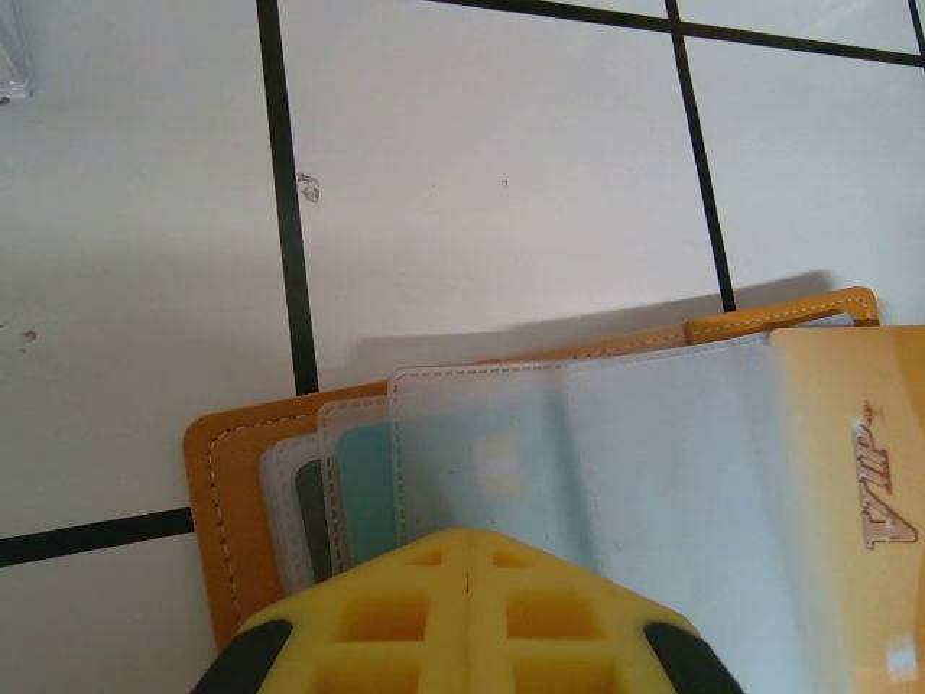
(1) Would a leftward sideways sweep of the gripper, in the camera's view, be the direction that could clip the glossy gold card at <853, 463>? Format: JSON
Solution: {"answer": "no"}
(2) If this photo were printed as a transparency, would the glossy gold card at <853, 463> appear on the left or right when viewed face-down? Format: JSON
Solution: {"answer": "left"}
